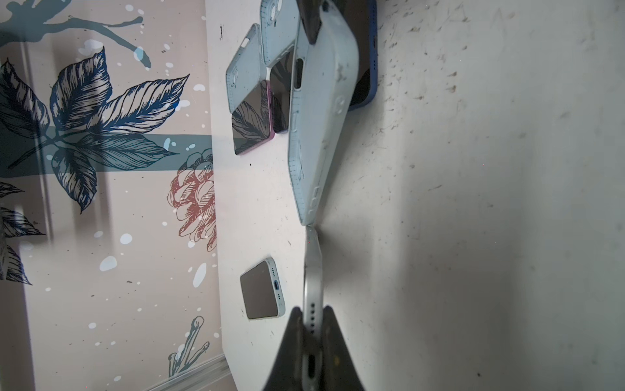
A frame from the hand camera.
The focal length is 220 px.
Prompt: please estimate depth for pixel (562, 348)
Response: About 9 cm

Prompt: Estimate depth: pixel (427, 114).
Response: About 12 cm

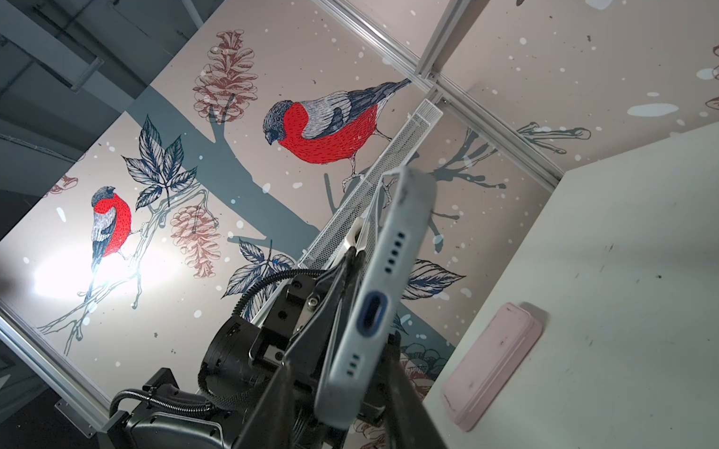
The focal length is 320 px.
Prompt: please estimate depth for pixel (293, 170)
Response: About 78 cm

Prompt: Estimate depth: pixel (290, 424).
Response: About 9 cm

